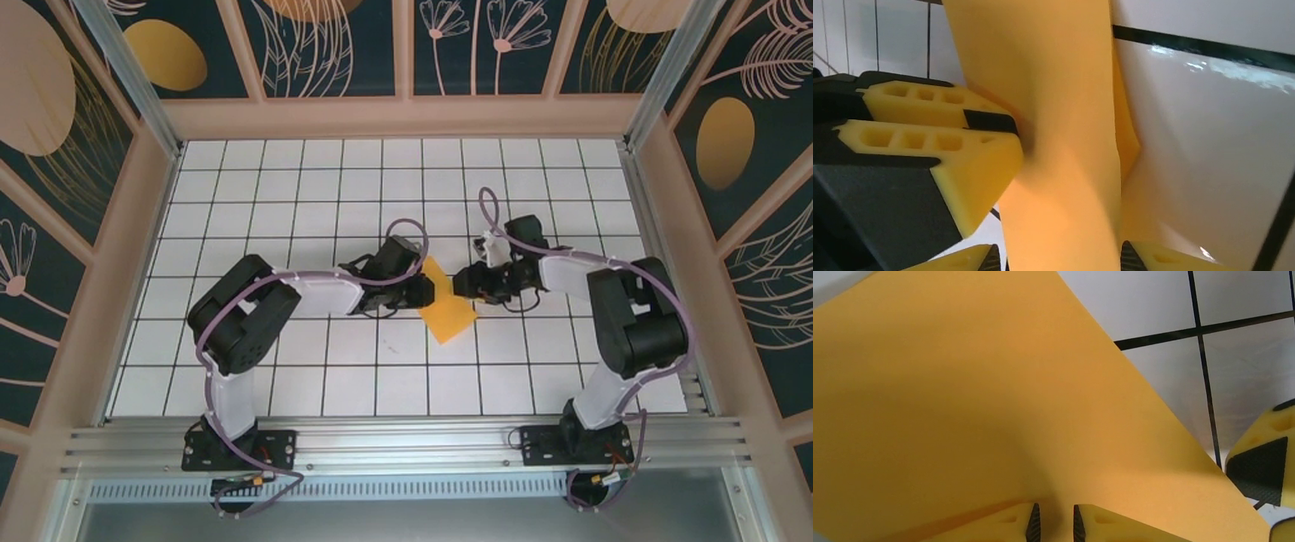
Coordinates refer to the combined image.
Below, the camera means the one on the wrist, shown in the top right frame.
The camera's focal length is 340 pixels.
Teleop check — nudging the hand 2 cm forward, would it still be short of the paper located at (1054, 124)?
Answer:
Yes
What planar nudge makes the fingers point straight at the paper located at (1054, 124)? Answer in cm.
Answer:
left 0.2, up 1.7
